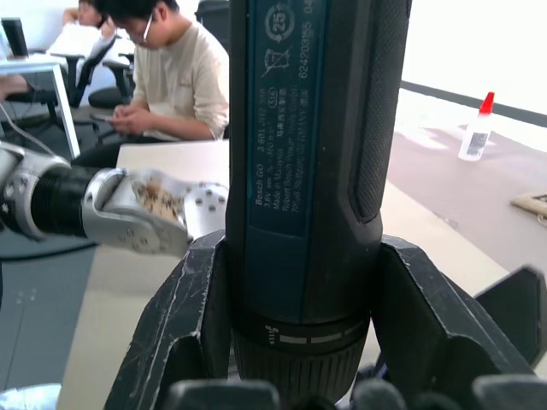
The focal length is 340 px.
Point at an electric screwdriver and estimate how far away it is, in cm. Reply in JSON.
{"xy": [316, 68], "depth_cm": 6.0}
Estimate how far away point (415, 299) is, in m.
0.065
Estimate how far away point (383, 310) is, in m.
0.081
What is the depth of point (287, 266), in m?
0.072
